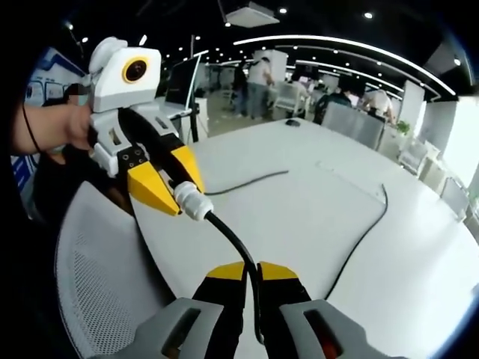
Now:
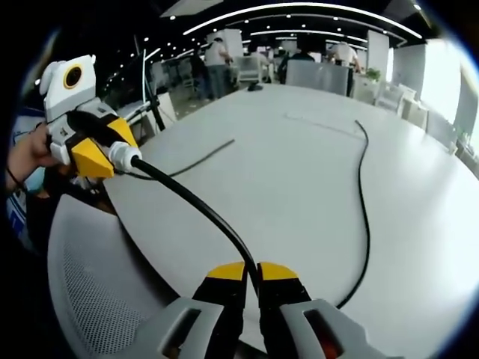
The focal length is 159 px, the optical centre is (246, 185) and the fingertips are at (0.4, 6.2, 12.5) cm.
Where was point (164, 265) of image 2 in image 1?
[173, 275]
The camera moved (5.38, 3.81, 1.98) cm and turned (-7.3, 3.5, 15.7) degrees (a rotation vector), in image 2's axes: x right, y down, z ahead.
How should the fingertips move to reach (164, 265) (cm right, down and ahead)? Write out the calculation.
Same point in image 1: (173, 275)
Lens distortion: too large to triangulate
Estimated depth ≈ 21.0 cm
Right of the camera ≈ -13.5 cm
Down from the camera ≈ 13.1 cm
From the fingertips = (right, down, depth) - fingertips = (-13.5, 13.1, 21.0) - (0.4, 6.2, 12.5) = (-13.9, 6.9, 8.5) cm
Between the fingers? no
